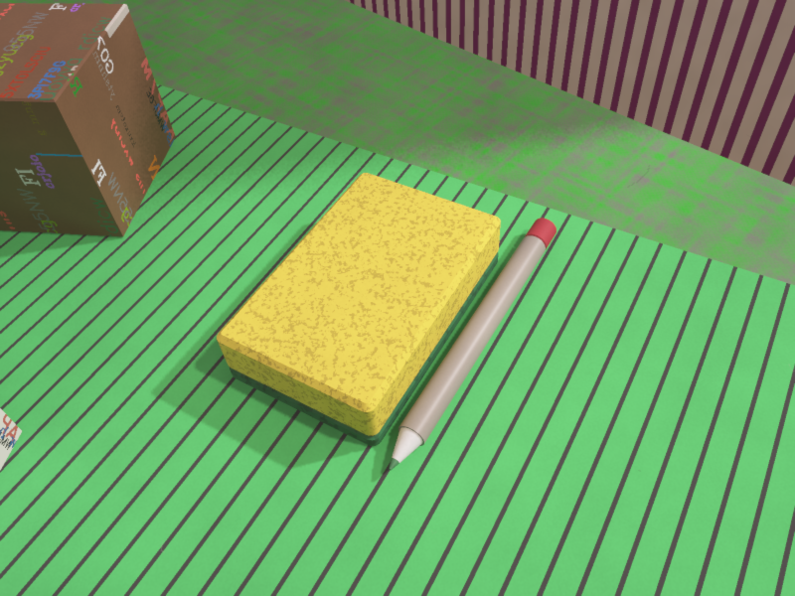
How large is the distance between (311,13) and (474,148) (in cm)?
16.1

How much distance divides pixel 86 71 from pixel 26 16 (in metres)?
0.052

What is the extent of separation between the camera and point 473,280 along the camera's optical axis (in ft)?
0.863

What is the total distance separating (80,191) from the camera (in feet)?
0.947

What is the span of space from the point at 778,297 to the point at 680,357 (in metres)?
0.049

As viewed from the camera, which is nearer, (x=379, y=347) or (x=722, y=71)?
(x=379, y=347)

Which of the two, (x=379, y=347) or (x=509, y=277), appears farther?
(x=509, y=277)

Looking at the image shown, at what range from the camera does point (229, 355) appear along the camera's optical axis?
0.796 feet

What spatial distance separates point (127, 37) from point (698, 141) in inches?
20.37

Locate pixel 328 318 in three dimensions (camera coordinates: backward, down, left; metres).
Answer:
(-0.240, 0.007, 0.023)

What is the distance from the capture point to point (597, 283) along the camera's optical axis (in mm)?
275

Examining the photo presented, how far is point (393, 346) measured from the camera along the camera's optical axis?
0.231m

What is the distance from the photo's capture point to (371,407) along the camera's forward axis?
0.218 meters

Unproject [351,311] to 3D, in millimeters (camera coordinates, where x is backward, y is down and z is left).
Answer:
(-242, 5, 16)

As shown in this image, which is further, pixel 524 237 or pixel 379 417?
pixel 524 237

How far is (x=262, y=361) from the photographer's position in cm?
23.2

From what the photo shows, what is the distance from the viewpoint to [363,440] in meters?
0.234
